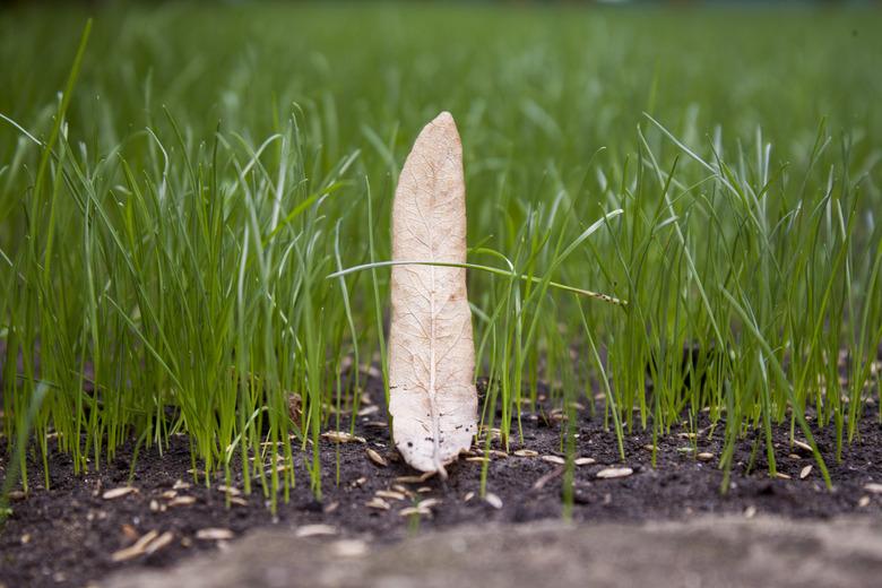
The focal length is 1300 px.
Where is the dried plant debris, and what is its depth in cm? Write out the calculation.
Location: (430, 305)
Edges: (430, 122), (430, 468)
Apparent size = 468 - 122 = 346 px
Physical size ≈ 6.0 cm
Depth = focal length · physical size / apparent size = 1300 · 6.0 / 346 = 22.5 cm
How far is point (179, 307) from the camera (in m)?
0.231
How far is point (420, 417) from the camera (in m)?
0.224
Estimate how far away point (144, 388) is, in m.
0.239
